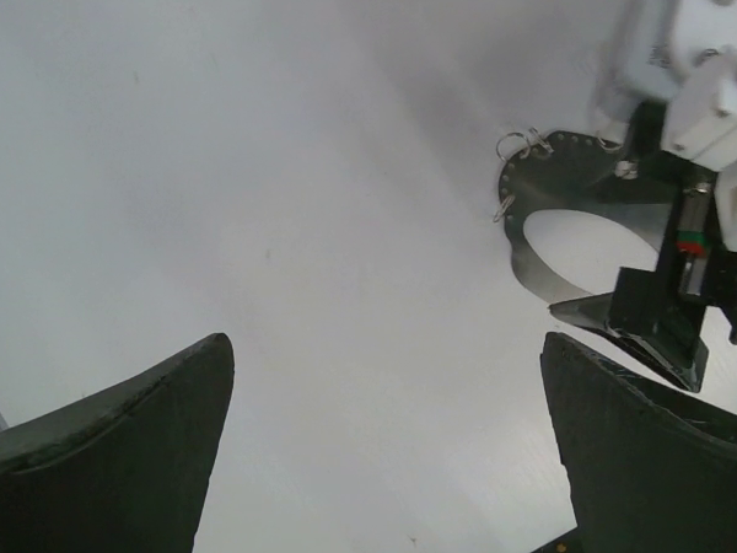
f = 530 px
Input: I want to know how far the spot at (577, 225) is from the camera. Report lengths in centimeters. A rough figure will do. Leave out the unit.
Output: 36
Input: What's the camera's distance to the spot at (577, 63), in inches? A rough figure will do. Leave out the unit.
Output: 14
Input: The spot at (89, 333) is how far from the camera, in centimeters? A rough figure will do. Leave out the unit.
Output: 42
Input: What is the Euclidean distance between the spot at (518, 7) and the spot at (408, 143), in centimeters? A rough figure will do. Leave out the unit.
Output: 12
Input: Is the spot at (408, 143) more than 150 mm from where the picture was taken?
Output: Yes
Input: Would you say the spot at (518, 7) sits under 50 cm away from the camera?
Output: Yes
